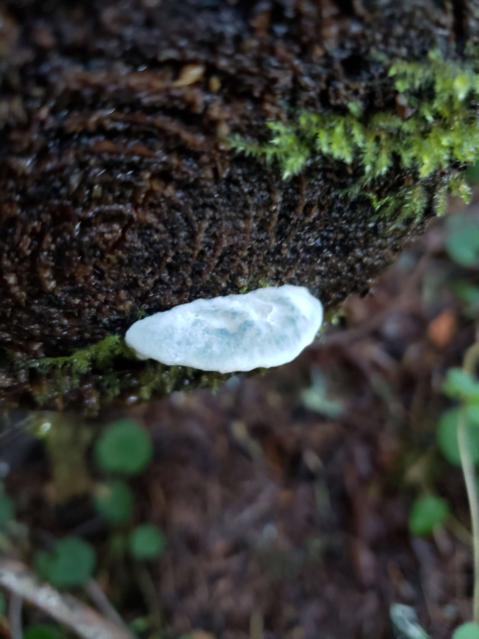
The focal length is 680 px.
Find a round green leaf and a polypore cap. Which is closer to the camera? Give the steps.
Round green leaf: at (67, 563), depth ≈ 22.9 cm
Polypore cap: at (230, 330), depth ≈ 13.5 cm
Depths: 13.5 < 22.9
Closer: polypore cap
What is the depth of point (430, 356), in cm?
27.6
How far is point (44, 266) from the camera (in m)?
0.118
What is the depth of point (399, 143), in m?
0.122
